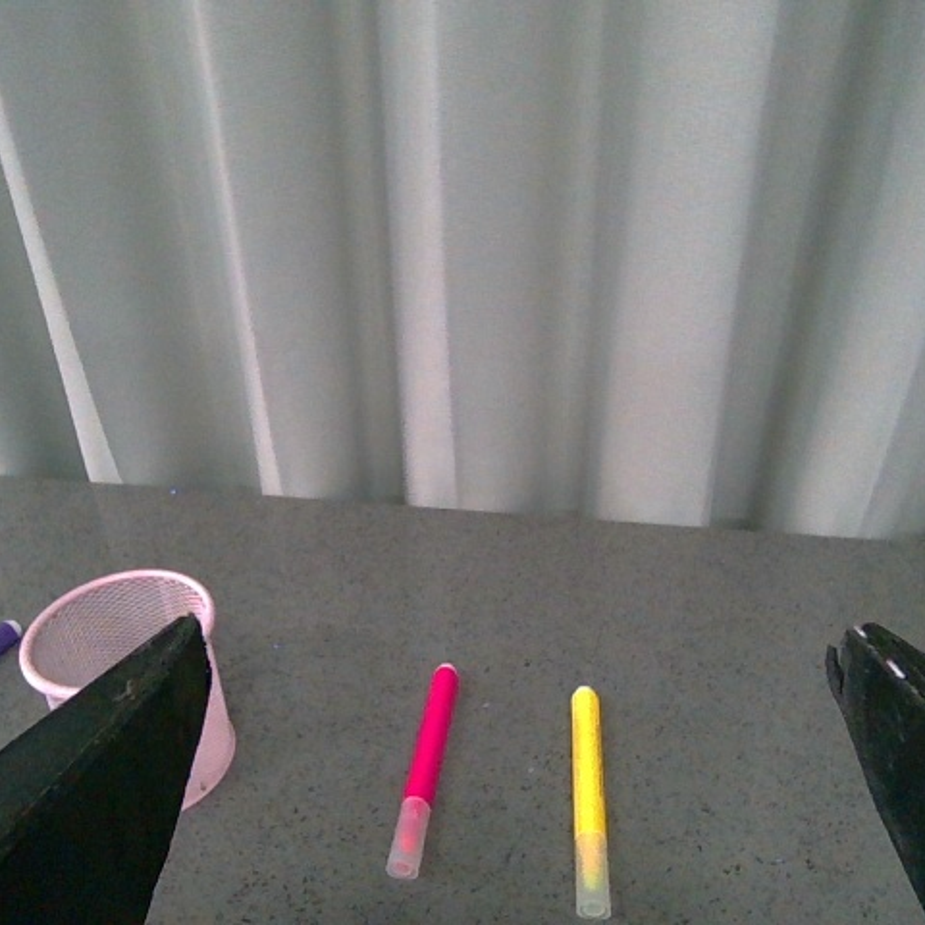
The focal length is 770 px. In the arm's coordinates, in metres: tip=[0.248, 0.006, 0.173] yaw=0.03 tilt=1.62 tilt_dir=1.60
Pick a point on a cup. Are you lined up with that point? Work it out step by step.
Cup: pixel (214, 748)
Going straight down, the gripper lands: below the picture
Error right in the picture: about -0.141 m
Error up in the picture: about 0.217 m
Picture right, in the arm's axes = (cos(yaw), sin(yaw)) = (cos(0.03), sin(0.03)) = (1.000, 0.030)
Picture up, in the arm's axes = (-sin(yaw), cos(yaw)) = (-0.030, 1.000)
Move = error right * picture right + error up * picture up = -0.141 * (1.000, 0.030) + 0.217 * (-0.030, 1.000) = (-0.148, 0.213) m
Goal = tip + move = (0.248, 0.006) + (-0.148, 0.213) = (0.100, 0.219) m
Distance to move = sqrt((-0.148)^2 + 0.213^2) = 0.259 m
Lined up (within 0.02 m)? 0.259 >= 0.02, so no
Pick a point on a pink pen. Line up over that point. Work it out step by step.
Pink pen: pixel (424, 769)
Going straight down, the gripper lands: below the picture
Error right in the picture: about -0.029 m
Error up in the picture: about 0.211 m
Picture right, in the arm's axes = (cos(yaw), sin(yaw)) = (cos(0.03), sin(0.03)) = (1.000, 0.030)
Picture up, in the arm's axes = (-sin(yaw), cos(yaw)) = (-0.030, 1.000)
Move = error right * picture right + error up * picture up = -0.029 * (1.000, 0.030) + 0.211 * (-0.030, 1.000) = (-0.035, 0.210) m
Goal = tip + move = (0.248, 0.006) + (-0.035, 0.210) = (0.213, 0.216) m
Distance to move = sqrt((-0.035)^2 + 0.210^2) = 0.213 m
Lined up to begin with (within 0.02 m)? 0.213 >= 0.02, so no
